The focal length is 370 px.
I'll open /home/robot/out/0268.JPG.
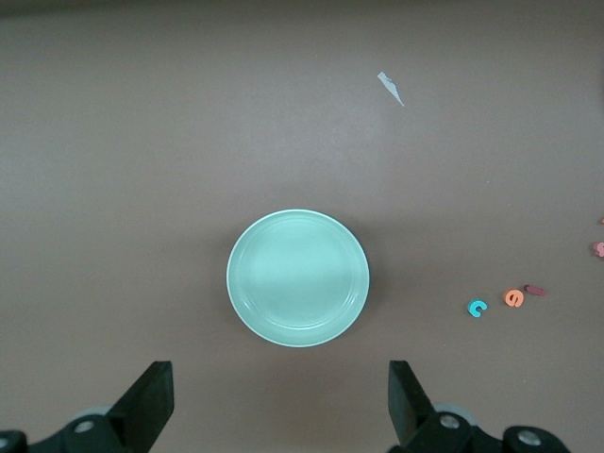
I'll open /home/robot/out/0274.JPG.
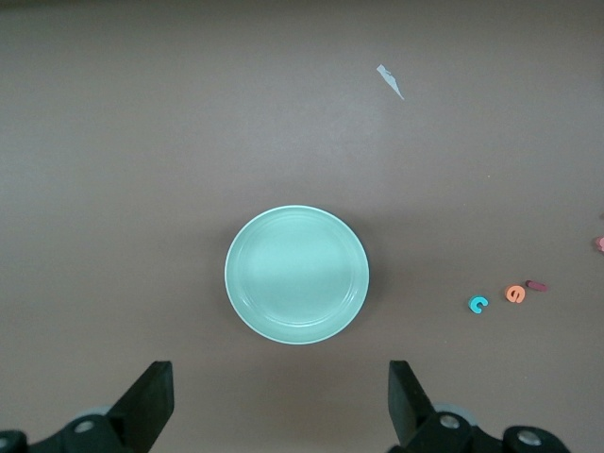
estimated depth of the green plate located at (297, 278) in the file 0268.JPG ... 52.7cm.
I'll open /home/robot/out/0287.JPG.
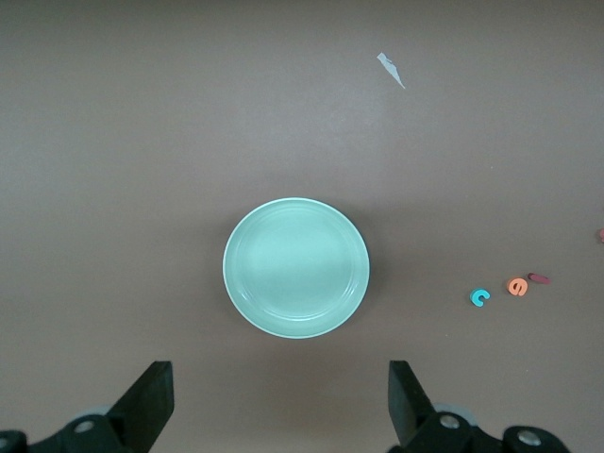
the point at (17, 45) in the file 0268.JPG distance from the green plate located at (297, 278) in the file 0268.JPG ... 49.9cm.
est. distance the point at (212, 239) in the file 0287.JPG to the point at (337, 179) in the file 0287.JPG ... 19.3cm.
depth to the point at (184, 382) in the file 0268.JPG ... 56.3cm.
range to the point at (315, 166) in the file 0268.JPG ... 50.8cm.
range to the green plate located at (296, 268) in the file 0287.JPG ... 51.4cm.
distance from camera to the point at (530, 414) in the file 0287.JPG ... 55.0cm.
